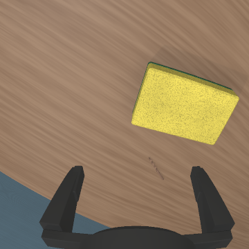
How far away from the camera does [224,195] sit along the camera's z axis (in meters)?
0.36

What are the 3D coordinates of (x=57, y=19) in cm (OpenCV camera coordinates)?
(-7.8, -12.1, 22.2)

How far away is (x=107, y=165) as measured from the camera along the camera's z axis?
33.6 cm

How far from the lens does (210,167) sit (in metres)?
0.32

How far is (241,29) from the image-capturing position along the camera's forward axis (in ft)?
0.68

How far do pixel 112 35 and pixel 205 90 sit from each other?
0.12 m

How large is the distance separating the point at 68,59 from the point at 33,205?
604 mm

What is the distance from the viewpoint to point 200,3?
20.0 centimetres

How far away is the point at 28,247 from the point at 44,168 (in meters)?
0.39

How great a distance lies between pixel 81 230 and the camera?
2.332 ft

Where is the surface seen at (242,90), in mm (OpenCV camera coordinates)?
(153, -45, 249)

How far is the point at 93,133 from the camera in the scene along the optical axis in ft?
1.00

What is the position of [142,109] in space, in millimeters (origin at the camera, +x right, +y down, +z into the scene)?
(20, -17, 246)

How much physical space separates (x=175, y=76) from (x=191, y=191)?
0.22m

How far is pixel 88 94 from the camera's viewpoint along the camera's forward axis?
0.27 metres

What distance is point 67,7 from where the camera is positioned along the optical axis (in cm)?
21.5
